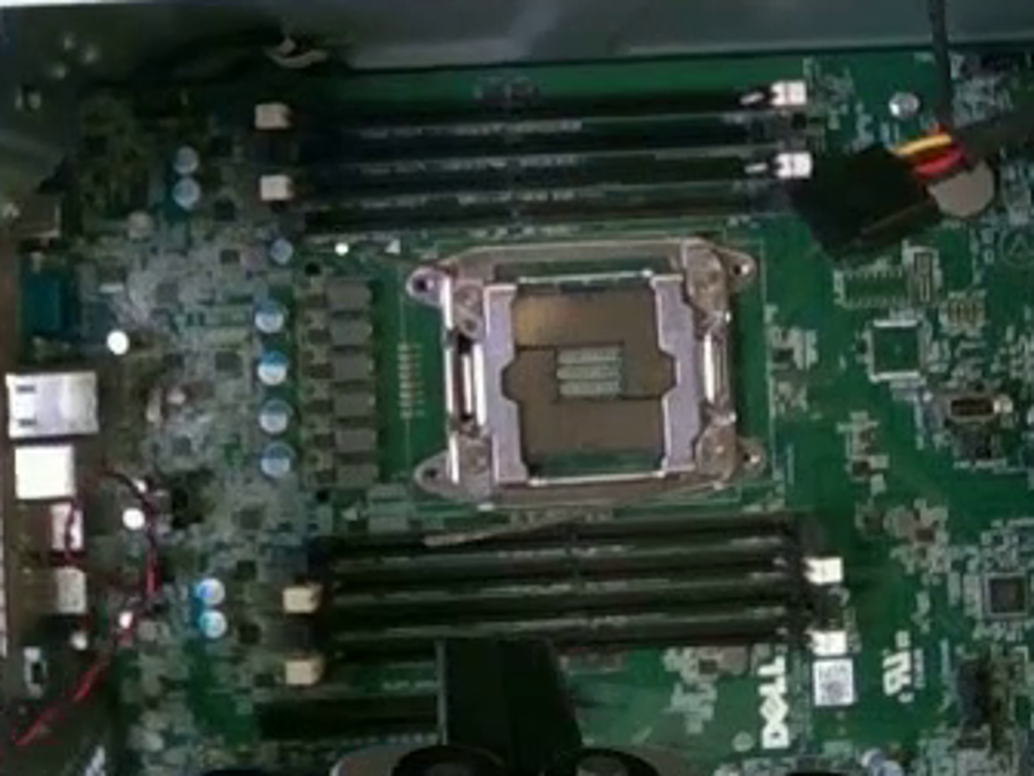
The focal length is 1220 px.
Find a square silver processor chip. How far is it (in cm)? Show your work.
Position in the image: (583, 343)
Opposite edges: (449, 379), (731, 365)
Size in pixels = √((731 − 449)² + (379 − 365)²) = 282 px
Actual size ≈ 8.3 cm
Depth = focal length × actual size ÷ size in pixels = 1220 × 8.3 ÷ 282 = 35.9 cm
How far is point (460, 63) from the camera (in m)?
0.358
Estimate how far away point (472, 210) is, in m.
0.359
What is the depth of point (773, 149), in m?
0.351
